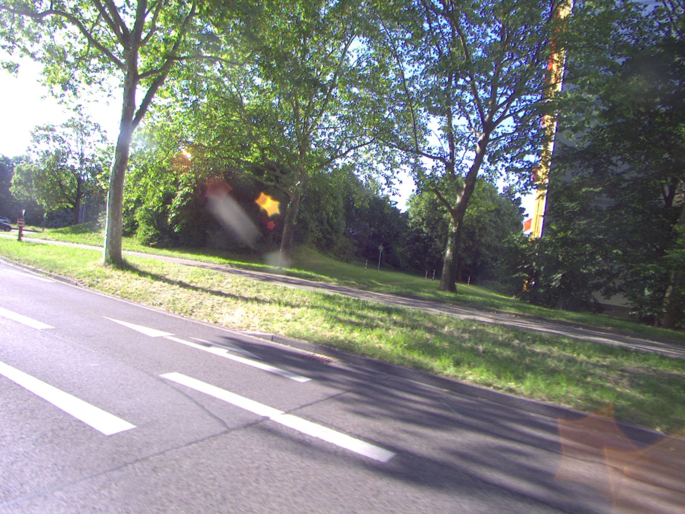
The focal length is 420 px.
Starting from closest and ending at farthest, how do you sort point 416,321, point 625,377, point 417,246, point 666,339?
1. point 625,377
2. point 416,321
3. point 666,339
4. point 417,246

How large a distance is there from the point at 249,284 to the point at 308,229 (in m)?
18.5

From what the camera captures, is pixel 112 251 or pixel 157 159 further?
pixel 157 159

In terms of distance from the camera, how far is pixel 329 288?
52.4 feet

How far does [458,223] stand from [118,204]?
537 inches

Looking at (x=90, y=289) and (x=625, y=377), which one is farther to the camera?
(x=90, y=289)

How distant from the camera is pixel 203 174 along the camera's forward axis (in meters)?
25.3

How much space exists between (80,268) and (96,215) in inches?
1074

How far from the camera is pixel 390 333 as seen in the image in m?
9.01

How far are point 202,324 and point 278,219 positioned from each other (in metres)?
22.9

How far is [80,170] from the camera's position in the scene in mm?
41244

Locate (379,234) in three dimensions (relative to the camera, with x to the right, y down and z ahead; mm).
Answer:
(5426, -3258, 62996)

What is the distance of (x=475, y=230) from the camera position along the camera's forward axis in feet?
153

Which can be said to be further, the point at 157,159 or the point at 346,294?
the point at 157,159

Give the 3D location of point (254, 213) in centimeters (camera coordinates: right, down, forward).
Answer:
(-608, -291, 2905)

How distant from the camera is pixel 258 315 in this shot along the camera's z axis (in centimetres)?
981

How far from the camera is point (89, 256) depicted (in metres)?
18.1

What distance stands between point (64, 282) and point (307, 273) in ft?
36.4

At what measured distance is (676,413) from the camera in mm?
5919

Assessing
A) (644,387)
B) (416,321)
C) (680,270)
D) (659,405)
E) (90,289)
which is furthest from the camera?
(680,270)

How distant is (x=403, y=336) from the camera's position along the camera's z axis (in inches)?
348

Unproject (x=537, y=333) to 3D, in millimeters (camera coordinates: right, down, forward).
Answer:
(4899, 1836, 10744)

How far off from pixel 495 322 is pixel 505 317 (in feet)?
8.38
